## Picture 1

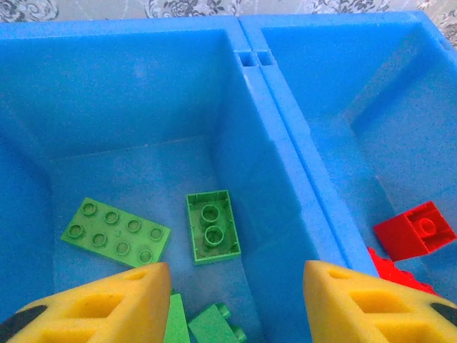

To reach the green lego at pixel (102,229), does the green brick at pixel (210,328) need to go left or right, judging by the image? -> left
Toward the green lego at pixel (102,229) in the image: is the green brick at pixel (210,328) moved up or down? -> up
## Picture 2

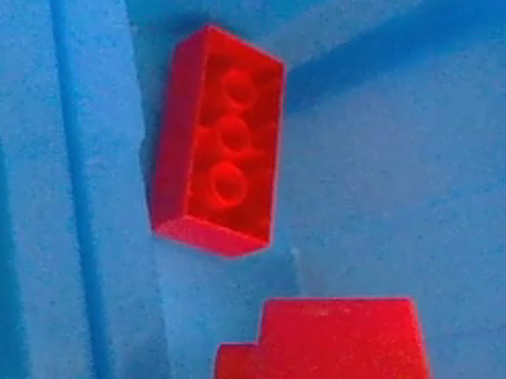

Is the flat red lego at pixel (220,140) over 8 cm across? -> nope
